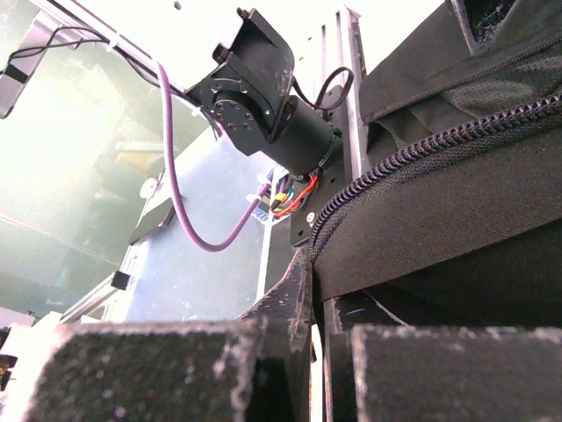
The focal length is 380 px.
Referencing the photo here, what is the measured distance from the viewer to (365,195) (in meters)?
0.115

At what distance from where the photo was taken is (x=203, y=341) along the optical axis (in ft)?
0.113

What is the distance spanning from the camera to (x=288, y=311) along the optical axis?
3.33 inches

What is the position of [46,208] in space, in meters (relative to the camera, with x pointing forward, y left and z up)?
(1.402, 0.813, 0.008)

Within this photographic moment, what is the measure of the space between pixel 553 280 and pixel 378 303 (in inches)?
3.27

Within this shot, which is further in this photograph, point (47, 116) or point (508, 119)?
point (47, 116)

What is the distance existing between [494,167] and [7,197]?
159.1 centimetres

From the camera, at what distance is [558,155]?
0.098 m

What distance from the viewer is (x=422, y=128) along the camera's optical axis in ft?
0.895

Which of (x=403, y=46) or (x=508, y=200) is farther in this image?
(x=403, y=46)

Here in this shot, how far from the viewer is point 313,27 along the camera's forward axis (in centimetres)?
60.2

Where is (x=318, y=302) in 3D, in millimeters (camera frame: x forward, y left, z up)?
(92, -9, -22)

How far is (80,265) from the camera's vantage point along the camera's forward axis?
160.1 centimetres

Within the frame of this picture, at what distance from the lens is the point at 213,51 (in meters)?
0.281

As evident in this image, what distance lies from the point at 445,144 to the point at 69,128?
133.0 centimetres

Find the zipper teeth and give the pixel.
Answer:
(471, 127)

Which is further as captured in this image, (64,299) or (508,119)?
(64,299)

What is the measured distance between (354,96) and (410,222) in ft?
1.065
